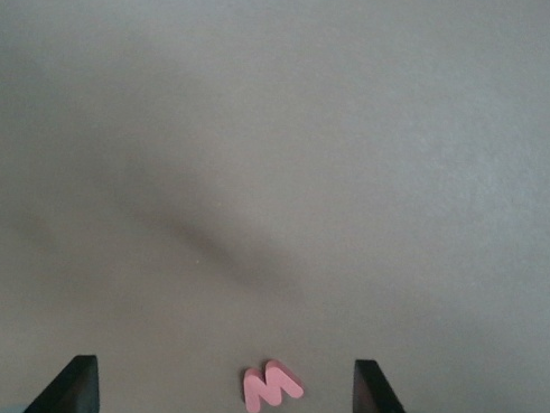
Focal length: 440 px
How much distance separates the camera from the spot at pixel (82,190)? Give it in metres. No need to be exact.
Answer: 0.24 metres
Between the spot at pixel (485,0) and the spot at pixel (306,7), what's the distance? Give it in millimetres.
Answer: 84 millimetres
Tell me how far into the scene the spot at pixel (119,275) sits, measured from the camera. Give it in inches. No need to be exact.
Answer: 10 inches
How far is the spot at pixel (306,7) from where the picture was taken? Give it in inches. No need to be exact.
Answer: 8 inches
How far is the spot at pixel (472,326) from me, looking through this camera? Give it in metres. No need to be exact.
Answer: 0.25 metres
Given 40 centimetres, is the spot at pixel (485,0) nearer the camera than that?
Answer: Yes
